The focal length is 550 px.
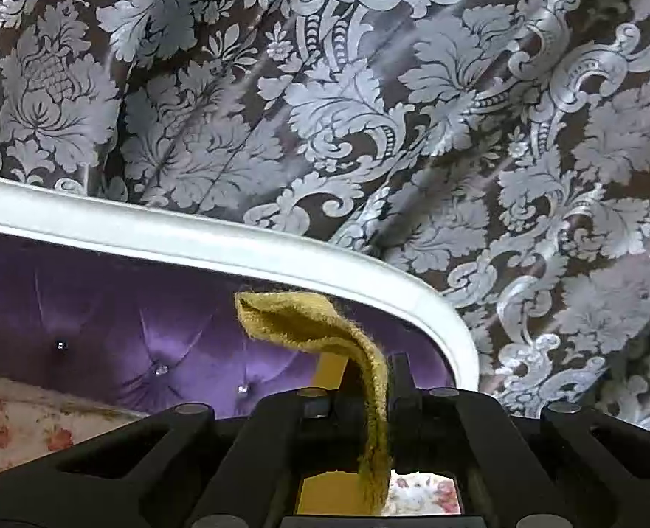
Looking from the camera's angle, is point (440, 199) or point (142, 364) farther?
point (440, 199)

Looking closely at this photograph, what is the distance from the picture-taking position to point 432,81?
39.8 centimetres

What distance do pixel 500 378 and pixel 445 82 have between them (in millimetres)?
424

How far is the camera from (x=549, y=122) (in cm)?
45.5

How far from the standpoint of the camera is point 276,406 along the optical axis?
0.331 feet

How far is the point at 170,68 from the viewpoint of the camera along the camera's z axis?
422 millimetres

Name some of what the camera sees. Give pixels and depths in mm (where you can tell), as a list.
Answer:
- mustard-yellow knit garment (368,376)
- purple tufted headboard (18,293): 418 mm

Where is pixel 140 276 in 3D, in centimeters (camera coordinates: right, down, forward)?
(-15.9, 1.2, 45.5)

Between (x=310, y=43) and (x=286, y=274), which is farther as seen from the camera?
(x=286, y=274)

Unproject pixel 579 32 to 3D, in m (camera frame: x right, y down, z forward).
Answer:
(0.229, -0.211, 0.431)

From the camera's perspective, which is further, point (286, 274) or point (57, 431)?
point (286, 274)

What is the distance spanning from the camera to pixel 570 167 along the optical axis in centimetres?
51.0

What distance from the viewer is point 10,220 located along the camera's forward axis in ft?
1.356

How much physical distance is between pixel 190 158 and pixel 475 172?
261 mm

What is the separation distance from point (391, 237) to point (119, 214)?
0.271 meters

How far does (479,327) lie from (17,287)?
50.9 centimetres

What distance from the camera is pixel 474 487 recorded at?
0.076 meters

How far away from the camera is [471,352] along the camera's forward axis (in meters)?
0.629
